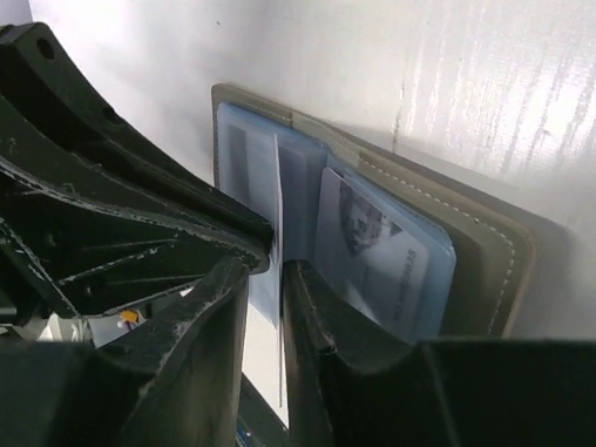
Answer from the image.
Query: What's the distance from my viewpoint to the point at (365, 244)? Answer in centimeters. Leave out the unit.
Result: 15.4
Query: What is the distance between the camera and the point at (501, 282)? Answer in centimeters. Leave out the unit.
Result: 12.5
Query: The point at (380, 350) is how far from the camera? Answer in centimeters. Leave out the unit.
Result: 7.3
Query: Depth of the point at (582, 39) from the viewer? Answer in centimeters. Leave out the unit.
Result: 9.5
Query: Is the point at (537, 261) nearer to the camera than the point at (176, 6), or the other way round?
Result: point at (537, 261)
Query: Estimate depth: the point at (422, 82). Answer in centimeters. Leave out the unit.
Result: 12.8
